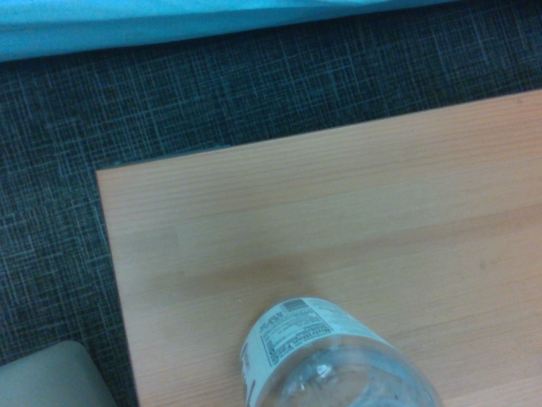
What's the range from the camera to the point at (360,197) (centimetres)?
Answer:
Around 29.5 centimetres.
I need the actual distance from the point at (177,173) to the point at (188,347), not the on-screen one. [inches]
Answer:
roughly 3.8 inches
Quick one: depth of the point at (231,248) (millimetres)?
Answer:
That's 286 millimetres.
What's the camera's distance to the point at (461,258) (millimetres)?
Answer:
Around 301 millimetres.
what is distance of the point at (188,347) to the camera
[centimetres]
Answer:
28.1 centimetres.
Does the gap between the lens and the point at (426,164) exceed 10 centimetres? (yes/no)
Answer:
yes
